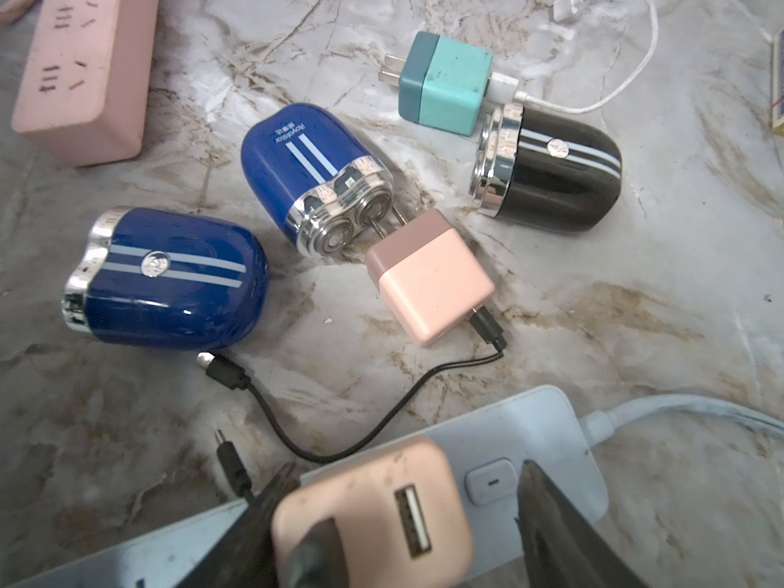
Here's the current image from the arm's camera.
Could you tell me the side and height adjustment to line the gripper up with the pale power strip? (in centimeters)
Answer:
left: 16.1, up: 9.1
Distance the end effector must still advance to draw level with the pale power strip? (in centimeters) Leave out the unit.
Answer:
11.5
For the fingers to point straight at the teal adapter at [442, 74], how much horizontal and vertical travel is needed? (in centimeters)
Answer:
right: 1.5, up: 10.6
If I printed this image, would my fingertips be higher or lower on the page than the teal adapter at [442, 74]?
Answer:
lower
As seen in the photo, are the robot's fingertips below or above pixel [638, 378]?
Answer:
below
